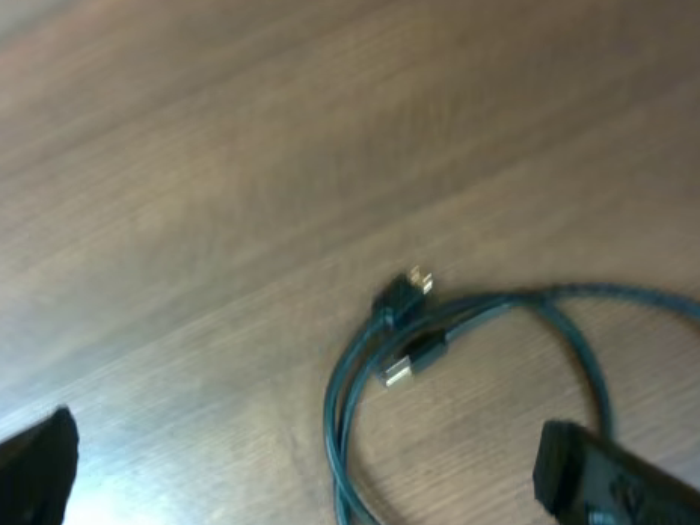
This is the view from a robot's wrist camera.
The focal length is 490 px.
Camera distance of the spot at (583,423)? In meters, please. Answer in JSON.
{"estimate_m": 0.212}
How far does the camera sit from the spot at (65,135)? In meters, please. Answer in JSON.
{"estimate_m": 0.284}
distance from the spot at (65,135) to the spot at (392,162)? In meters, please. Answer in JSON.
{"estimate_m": 0.199}
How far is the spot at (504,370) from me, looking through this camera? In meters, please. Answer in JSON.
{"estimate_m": 0.221}
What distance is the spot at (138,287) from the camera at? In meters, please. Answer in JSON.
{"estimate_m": 0.249}
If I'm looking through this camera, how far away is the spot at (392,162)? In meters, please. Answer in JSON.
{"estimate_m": 0.257}
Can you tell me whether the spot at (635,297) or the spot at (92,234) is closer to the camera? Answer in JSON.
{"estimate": "spot at (635,297)"}
